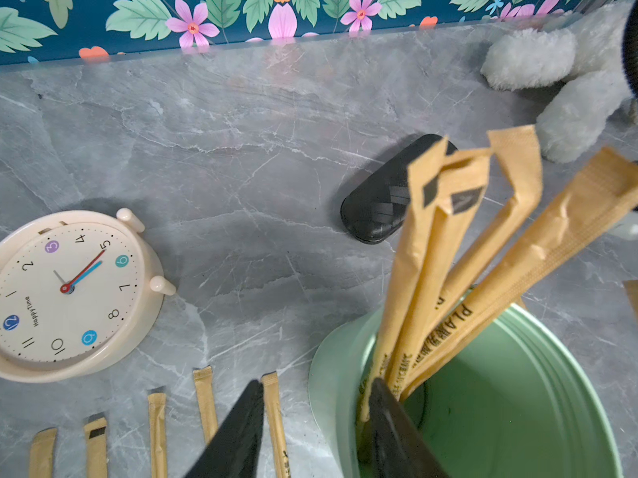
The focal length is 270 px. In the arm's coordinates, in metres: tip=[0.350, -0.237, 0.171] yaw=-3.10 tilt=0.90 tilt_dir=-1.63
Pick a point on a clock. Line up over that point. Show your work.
Clock: at (68, 287)
Going straight down, the gripper lands at: (299, 378)
Offset right in the image: about -0.184 m
Offset up in the image: about 0.063 m
Image right, in the arm's axes = (cos(yaw), sin(yaw)) = (cos(-3.10), sin(-3.10)) = (-0.999, -0.042)
Image up, in the arm's axes = (-sin(yaw), cos(yaw)) = (0.042, -0.999)
Move = offset right * image right + offset up * image up = -0.184 * (-0.999, -0.042) + 0.063 * (0.042, -0.999) = (0.186, -0.055) m
Target = tip + move = (0.350, -0.237) + (0.186, -0.055) = (0.536, -0.292) m
Distance to move = sqrt(0.186^2 + (-0.055)^2) = 0.194 m
Lined up already (within 0.02 m)? 0.194 >= 0.02, so no
